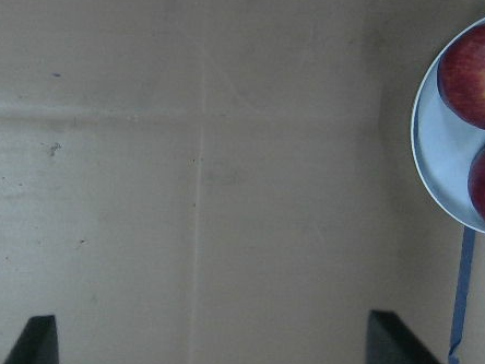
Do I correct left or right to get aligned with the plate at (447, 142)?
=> Right.
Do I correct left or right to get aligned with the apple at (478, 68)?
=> Right.
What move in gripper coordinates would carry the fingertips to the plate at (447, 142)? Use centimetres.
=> Right by 21.0 cm, then up by 3.2 cm, then forward by 25.9 cm.
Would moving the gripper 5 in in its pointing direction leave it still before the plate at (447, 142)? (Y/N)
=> Y.
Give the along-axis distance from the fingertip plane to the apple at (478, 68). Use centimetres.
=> Roughly 19.9 cm.
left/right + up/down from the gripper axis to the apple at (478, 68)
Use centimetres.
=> Right by 19.7 cm, then up by 9.0 cm.
